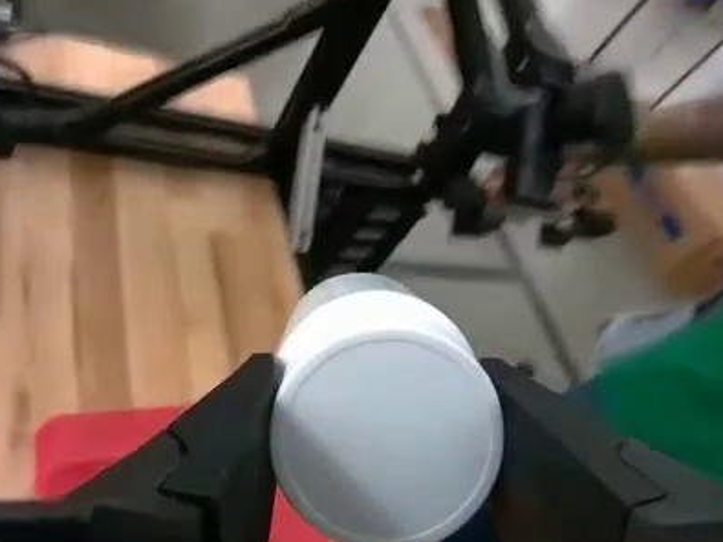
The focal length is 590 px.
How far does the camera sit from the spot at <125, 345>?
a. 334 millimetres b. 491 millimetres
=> b.
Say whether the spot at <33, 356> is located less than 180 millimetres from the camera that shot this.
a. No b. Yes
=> a.
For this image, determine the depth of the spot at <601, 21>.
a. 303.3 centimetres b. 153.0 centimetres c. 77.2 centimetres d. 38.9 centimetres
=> a.
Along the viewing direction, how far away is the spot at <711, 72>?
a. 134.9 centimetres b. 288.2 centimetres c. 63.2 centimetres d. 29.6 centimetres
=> b.
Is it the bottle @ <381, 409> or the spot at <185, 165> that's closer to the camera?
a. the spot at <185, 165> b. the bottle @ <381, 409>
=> b.
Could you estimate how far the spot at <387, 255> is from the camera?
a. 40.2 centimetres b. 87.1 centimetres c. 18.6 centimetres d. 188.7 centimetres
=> b.
